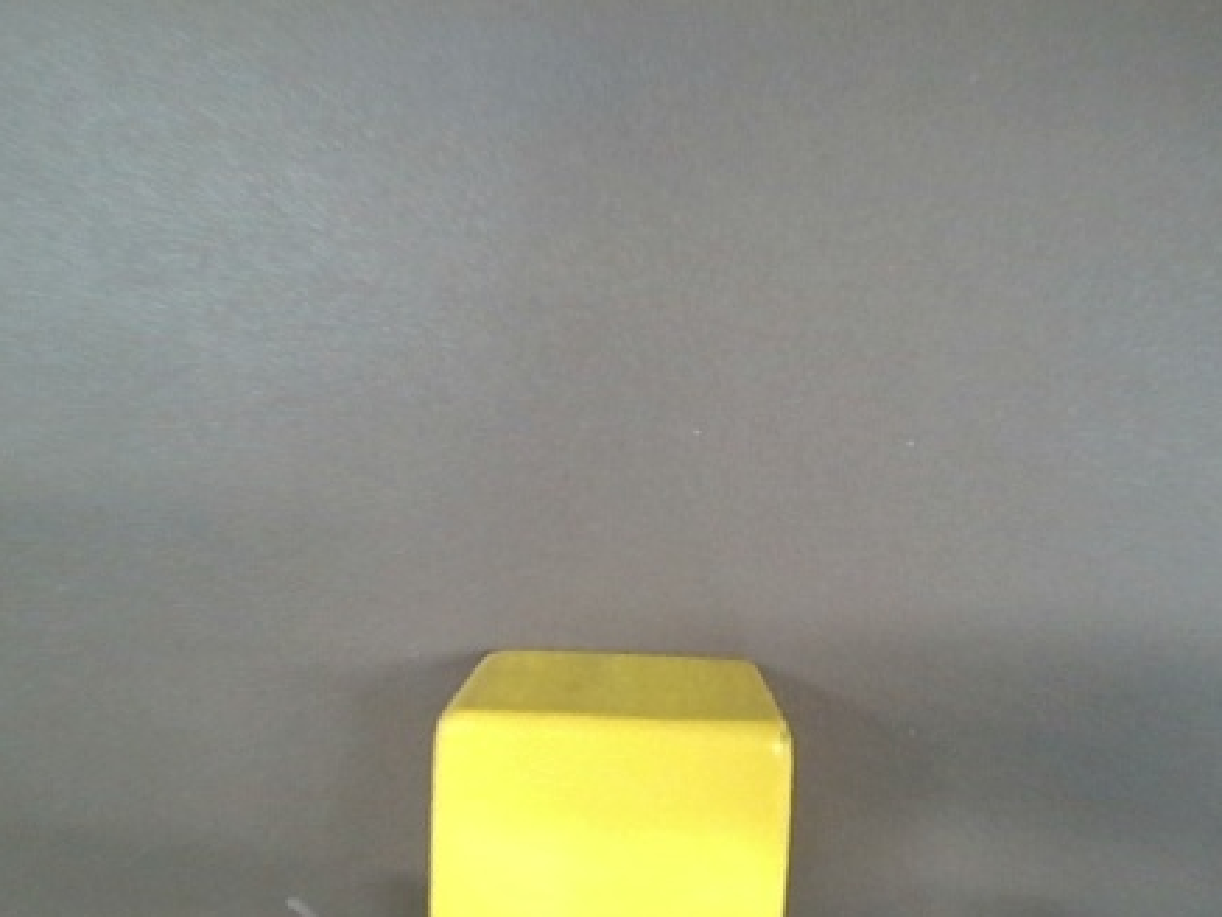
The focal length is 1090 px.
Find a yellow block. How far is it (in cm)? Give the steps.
Location: (611, 786)
Endpoints: (430, 845), (788, 861)
Size in pixels = sqrt((788 - 430)**2 + (861 - 845)**2) = 358 px
Real size ~ 4.9 cm
Distance = focal length * real size / size in pixels = 1090 * 4.9 / 358 = 14.9 cm
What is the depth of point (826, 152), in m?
0.185
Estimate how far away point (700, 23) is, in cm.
18.3
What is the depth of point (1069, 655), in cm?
19.4
